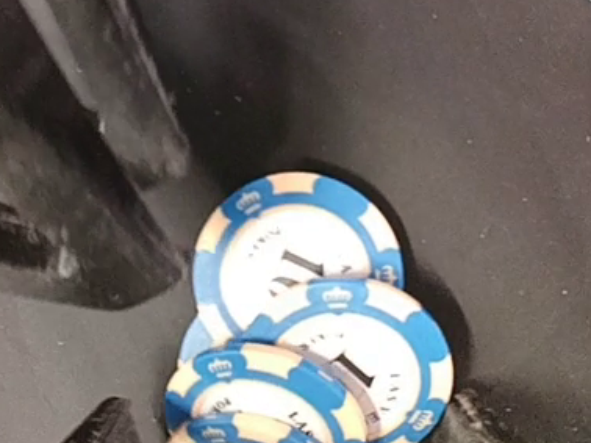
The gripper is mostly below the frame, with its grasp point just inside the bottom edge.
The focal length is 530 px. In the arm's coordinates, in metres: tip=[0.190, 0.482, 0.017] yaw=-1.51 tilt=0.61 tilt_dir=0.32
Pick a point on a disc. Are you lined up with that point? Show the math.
Disc: pixel (383, 348)
Spot straight below the gripper: (288, 423)
Gap right in the picture ≈ 0.018 m
Gap up in the picture ≈ 0.017 m
Picture right, in the arm's axes = (cos(yaw), sin(yaw)) = (cos(-1.51), sin(-1.51)) = (0.061, -0.998)
Picture up, in the arm's axes = (-sin(yaw), cos(yaw)) = (0.998, 0.061)
Move = gap right × picture right + gap up × picture up = 0.018 × (0.061, -0.998) + 0.017 × (0.998, 0.061) = (0.018, -0.017) m
Target = tip + move = (0.190, 0.482) + (0.018, -0.017) = (0.208, 0.465) m
Distance to move = √(0.018² + (-0.017)²) = 0.025 m
Lined up (within 0.02 m)? 0.025 ≥ 0.02, so no
